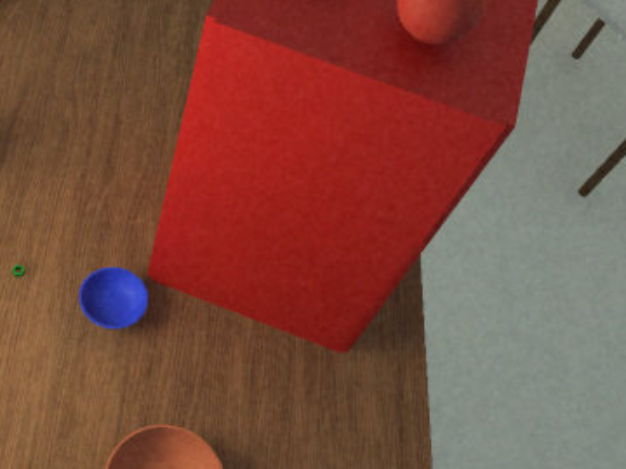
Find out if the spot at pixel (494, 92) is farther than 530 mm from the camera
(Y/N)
Y
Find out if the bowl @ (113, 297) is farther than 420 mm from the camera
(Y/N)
Y
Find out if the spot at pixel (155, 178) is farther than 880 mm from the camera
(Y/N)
Y
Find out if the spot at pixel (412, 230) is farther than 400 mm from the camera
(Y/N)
Y
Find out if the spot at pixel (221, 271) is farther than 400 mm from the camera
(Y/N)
Y
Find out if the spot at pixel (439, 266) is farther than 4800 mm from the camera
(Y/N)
N
